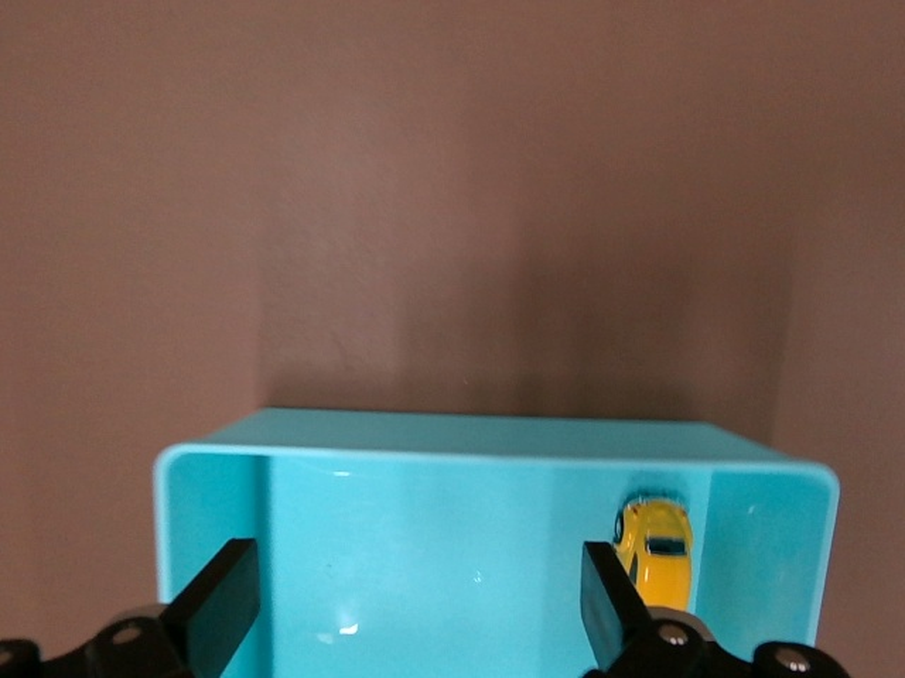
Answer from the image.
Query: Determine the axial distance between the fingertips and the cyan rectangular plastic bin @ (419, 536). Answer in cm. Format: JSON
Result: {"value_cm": 17.2}
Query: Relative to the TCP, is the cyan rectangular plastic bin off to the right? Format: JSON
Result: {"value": false}
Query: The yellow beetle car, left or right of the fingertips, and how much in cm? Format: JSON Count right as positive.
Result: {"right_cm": 12.1}
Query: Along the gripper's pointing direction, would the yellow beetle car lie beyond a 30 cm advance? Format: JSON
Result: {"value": false}
